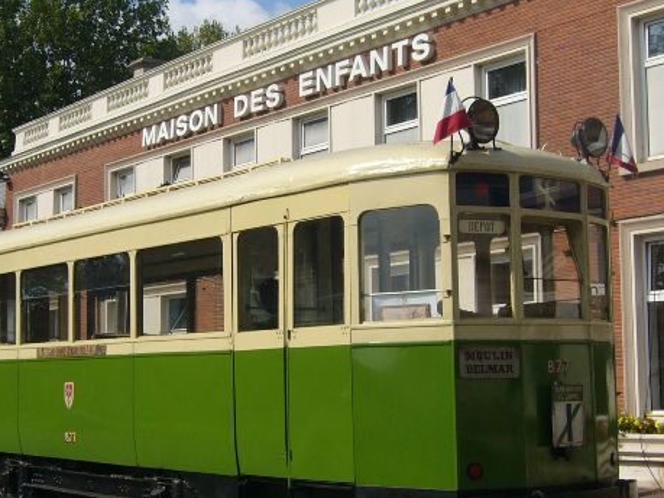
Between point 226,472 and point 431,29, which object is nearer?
point 226,472

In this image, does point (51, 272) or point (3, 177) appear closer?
point (51, 272)

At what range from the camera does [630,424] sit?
14697 mm

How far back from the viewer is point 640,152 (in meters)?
15.3

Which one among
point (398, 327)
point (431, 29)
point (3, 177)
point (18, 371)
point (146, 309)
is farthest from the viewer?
point (3, 177)

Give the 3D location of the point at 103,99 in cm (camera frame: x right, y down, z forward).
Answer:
(-543, -356, 2723)

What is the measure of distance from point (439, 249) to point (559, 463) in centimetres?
173

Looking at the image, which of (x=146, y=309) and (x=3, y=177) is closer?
(x=146, y=309)

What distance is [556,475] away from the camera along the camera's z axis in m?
8.08

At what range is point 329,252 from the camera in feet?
27.9

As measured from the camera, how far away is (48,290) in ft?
38.5

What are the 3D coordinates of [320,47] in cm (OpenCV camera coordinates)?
(-20, -354, 2018)

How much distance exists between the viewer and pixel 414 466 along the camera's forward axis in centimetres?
785

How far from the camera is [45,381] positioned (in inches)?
456

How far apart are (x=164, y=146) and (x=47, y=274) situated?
13.2 meters

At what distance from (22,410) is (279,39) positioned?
37.6 feet

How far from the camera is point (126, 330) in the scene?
1040 cm

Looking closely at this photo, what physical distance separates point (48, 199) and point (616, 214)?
17733mm

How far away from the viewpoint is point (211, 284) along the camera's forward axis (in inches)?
374

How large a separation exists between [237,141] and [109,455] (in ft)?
42.5

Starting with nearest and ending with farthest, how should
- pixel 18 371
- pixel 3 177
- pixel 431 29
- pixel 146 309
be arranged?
1. pixel 146 309
2. pixel 18 371
3. pixel 431 29
4. pixel 3 177

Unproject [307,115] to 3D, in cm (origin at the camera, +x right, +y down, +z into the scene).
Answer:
(-45, -243, 2089)

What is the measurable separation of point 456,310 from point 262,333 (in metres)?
1.73
